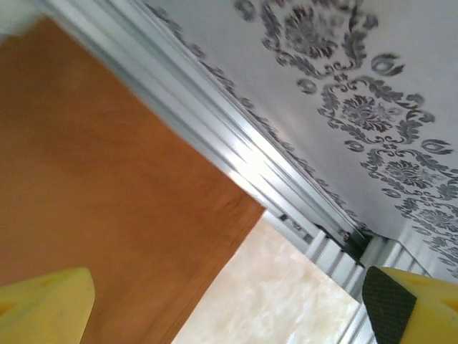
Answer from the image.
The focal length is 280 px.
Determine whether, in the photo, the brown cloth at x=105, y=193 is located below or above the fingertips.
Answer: above
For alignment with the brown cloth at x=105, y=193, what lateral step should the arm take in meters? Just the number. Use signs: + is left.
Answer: +0.078
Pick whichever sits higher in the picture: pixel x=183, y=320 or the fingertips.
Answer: the fingertips
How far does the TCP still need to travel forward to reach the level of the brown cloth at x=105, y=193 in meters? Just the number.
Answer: 0.085
